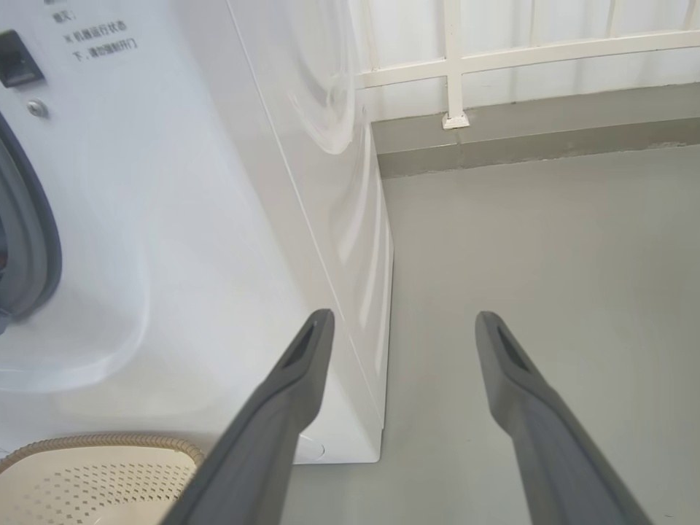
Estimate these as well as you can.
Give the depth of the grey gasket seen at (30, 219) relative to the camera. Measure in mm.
In this image, the depth of the grey gasket seen at (30, 219) is roughly 229 mm.
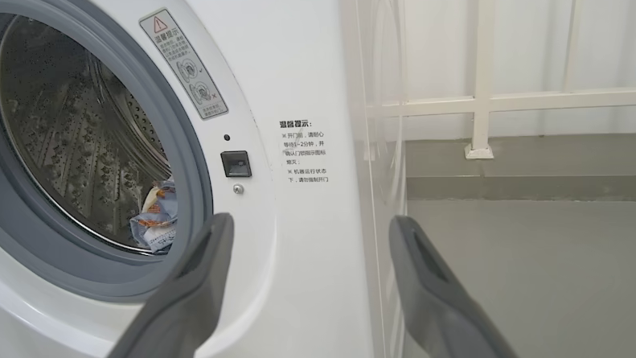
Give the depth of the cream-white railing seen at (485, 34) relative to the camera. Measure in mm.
In this image, the depth of the cream-white railing seen at (485, 34) is roughly 880 mm.
